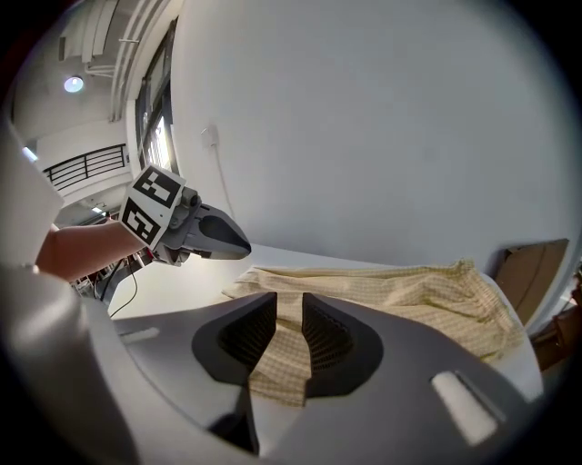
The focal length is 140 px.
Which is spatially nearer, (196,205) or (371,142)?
(196,205)

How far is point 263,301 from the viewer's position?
0.088 meters

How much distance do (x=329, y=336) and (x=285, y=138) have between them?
0.465m

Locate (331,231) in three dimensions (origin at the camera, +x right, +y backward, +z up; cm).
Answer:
(12.7, -43.0, -0.7)

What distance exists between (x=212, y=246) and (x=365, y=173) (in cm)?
37.8

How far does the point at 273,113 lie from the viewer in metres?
0.359

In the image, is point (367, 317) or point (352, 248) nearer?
point (367, 317)

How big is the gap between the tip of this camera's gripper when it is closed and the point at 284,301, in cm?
14.4

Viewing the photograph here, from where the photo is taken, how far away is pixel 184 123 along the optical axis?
561 mm

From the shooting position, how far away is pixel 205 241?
17.8 cm

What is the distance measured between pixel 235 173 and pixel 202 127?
33.7 cm

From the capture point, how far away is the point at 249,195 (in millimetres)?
535

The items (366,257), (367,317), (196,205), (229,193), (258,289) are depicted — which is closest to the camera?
(367,317)

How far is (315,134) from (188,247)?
396mm

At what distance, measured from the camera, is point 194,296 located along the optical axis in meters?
0.266

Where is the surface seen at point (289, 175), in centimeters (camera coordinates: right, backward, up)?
(-0.7, -42.3, 17.0)

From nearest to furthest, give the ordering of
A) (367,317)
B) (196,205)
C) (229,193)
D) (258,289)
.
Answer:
(367,317)
(196,205)
(258,289)
(229,193)

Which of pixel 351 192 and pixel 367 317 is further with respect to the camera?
pixel 351 192

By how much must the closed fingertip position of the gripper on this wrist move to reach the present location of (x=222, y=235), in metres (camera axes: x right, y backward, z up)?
(-0.115, -0.119, 0.041)

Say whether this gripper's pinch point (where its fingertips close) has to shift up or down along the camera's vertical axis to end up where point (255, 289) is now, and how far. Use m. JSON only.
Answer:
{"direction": "down", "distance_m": 0.072}

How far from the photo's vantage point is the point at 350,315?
6.6 centimetres

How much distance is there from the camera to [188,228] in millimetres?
167

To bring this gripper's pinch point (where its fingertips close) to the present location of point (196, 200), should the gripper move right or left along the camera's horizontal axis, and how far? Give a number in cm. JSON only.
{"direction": "left", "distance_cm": 13.8}

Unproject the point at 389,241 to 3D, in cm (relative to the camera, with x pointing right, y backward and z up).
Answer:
(28.8, -35.4, -3.6)

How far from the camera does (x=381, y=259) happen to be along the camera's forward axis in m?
0.384

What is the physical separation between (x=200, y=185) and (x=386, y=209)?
2.843 feet

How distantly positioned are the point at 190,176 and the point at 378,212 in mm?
957
